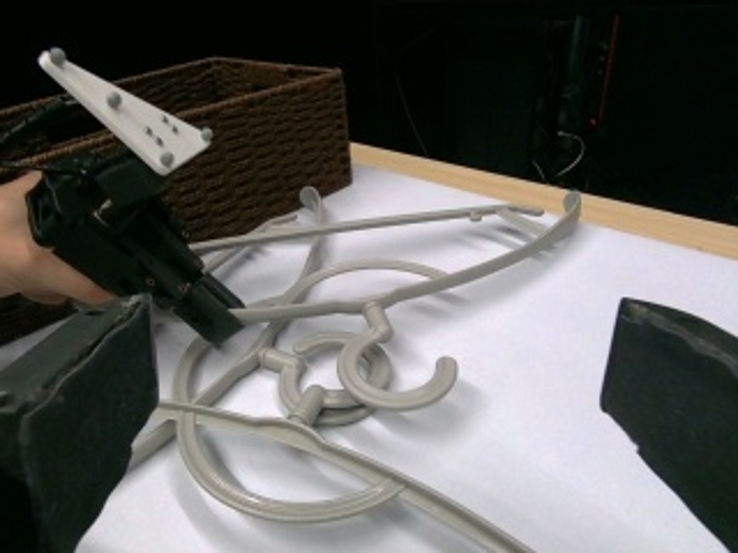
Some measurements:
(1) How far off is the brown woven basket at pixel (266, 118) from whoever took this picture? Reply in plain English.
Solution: From the lens, the brown woven basket at pixel (266, 118) is about 17.8 in away.
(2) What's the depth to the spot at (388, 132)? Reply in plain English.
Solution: From where the picture was taken, the spot at (388, 132) is about 62.7 in away.
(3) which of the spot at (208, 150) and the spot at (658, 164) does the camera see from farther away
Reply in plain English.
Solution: Of the spot at (208, 150) and the spot at (658, 164), the one with the larger depth is the spot at (658, 164).
